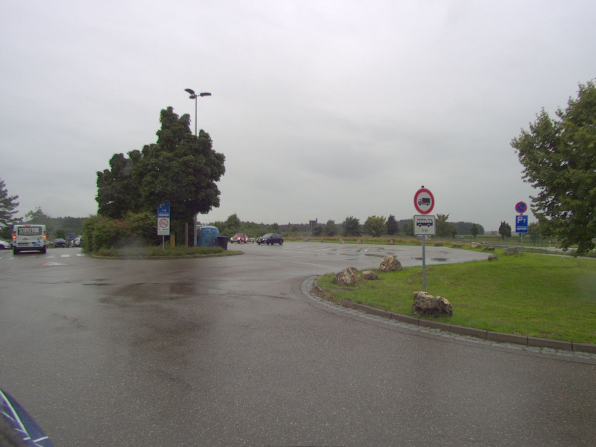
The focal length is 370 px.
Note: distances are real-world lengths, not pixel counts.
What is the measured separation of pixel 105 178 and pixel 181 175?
12.4 m

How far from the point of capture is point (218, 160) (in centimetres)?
2112

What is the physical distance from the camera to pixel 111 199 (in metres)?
27.6

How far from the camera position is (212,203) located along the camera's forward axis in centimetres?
1994

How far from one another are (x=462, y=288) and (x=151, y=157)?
56.5ft

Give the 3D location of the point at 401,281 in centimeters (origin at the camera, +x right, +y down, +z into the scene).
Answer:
(302, 164, 1077)

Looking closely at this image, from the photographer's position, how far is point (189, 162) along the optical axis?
757 inches

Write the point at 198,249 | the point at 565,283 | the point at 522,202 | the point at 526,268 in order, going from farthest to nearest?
the point at 198,249 → the point at 522,202 → the point at 526,268 → the point at 565,283

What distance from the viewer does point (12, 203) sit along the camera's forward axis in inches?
2551

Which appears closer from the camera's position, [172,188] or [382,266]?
[382,266]

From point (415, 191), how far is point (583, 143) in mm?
6114

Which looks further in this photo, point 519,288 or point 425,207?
point 519,288

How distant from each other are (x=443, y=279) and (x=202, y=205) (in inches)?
533

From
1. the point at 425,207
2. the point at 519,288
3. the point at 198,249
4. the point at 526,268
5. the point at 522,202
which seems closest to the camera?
the point at 425,207

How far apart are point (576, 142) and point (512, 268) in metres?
4.37

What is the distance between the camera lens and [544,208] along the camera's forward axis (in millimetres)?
10347

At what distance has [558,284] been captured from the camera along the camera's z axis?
427 inches

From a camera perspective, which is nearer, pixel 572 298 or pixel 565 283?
pixel 572 298

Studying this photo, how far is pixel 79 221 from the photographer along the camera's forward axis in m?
26.0

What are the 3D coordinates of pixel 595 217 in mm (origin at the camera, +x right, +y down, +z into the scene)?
(7504, -153, 9257)

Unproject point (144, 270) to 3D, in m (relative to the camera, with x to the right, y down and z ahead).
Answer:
(-5.76, 1.74, 14.07)

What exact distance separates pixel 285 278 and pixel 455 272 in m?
5.33

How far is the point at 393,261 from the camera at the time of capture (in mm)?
12357
